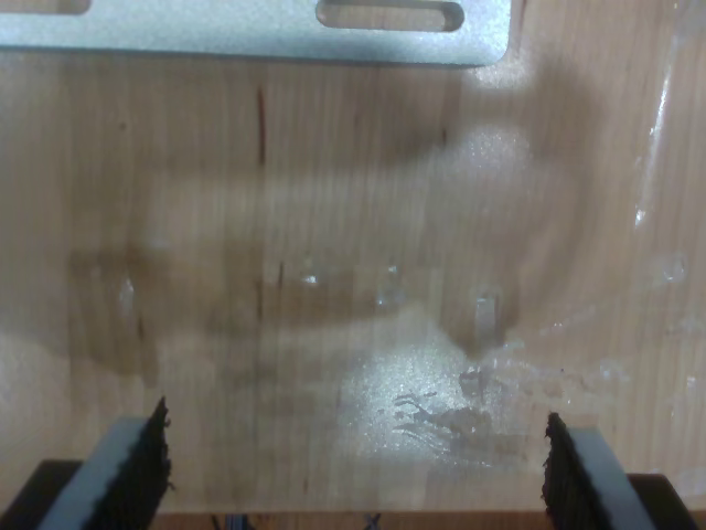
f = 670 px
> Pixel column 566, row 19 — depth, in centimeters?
Around 14.9 centimeters
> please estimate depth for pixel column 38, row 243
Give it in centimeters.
Around 15.0 centimeters
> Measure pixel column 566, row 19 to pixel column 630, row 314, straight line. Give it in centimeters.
Around 7.2 centimeters
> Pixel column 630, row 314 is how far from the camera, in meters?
Around 0.168 meters
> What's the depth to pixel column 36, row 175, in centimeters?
Around 14.6 centimeters
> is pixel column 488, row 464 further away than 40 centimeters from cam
No
